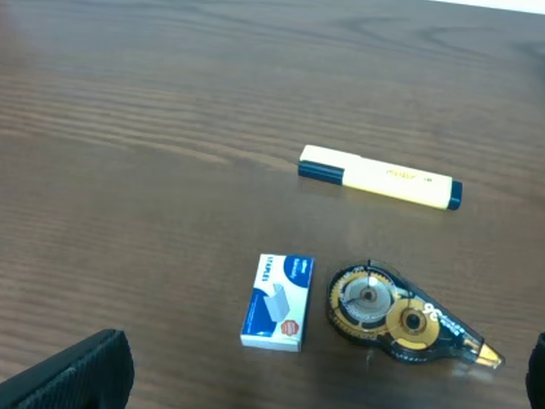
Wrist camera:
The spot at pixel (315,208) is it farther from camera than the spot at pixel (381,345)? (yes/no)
yes
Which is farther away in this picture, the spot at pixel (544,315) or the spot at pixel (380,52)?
spot at pixel (380,52)
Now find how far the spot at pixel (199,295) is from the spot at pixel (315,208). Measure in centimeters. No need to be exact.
10
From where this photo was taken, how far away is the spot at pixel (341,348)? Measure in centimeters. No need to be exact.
23
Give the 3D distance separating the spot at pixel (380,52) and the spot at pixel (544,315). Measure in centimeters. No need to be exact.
31
